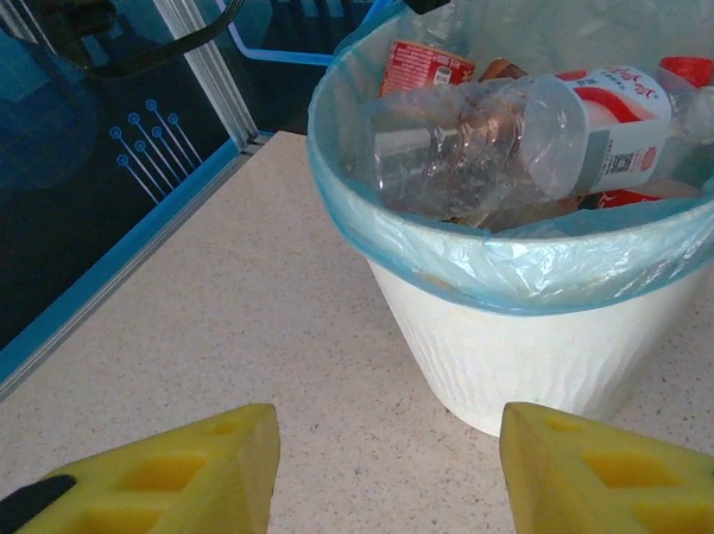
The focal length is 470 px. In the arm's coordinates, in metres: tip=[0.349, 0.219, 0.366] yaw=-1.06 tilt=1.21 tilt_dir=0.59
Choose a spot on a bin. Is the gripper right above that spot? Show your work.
Bin: at (535, 344)
Spot straight below the gripper: below the image
Offset right in the image ~ 0.053 m
Offset up in the image ~ 0.100 m
Image right, in the arm's axes = (cos(yaw), sin(yaw)) = (cos(-1.06), sin(-1.06)) = (0.489, -0.872)
Image up, in the arm's axes = (-sin(yaw), cos(yaw)) = (0.872, 0.489)
Move = offset right * image right + offset up * image up = 0.053 * (0.489, -0.872) + 0.100 * (0.872, 0.489) = (0.113, 0.003) m
Target = tip + move = (0.349, 0.219) + (0.113, 0.003) = (0.462, 0.222) m
Distance to move = sqrt(0.113**2 + 0.003**2) = 0.113 m
Lined up (within 0.02 m)? 0.113 >= 0.02, so no
